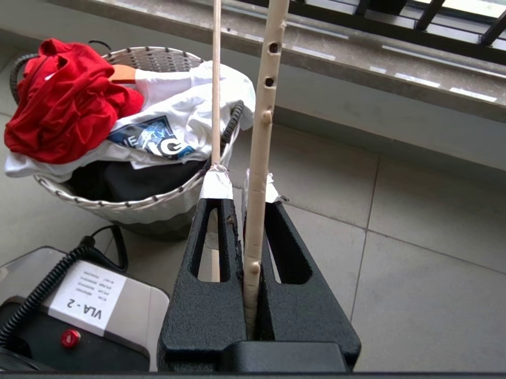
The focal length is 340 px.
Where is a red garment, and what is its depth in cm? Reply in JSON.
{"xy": [73, 104], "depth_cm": 52.1}
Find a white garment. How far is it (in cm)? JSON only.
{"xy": [157, 137], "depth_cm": 58.9}
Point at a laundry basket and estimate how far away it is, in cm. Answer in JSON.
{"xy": [155, 216], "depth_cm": 59.7}
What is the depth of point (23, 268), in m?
0.58
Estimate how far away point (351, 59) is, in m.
0.74
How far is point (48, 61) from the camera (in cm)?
54.6
